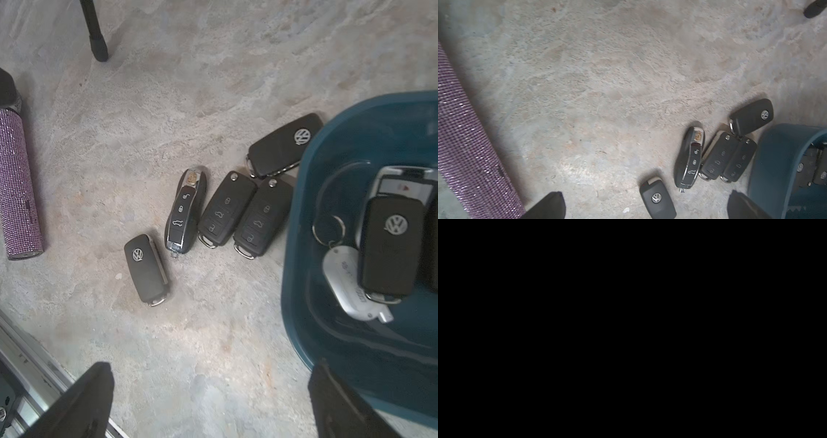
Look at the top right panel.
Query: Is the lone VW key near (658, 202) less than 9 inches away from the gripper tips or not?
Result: Yes
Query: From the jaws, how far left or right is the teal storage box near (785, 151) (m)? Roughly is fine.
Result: Right: 0.18 meters
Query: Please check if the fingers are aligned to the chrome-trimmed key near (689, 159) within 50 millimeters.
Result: No
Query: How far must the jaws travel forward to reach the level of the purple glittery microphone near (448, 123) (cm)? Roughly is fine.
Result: 6 centimeters
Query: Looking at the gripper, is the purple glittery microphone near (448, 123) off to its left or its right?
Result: Left
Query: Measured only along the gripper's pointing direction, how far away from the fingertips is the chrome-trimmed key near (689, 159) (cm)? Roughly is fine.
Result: 10 centimeters
